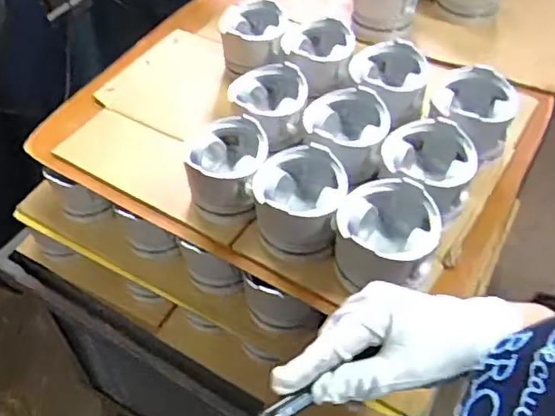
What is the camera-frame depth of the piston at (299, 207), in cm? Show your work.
Edge pixels: (301, 144), (301, 257)
Actual size parallel to the image plane: about 13.1 cm
Size in pixels = 257 - 144 = 113 px
Focal length: about 580 px
Distance from the camera = focal length * actual size / size in pixels = 580 * 13.1 / 113 = 67.2 cm
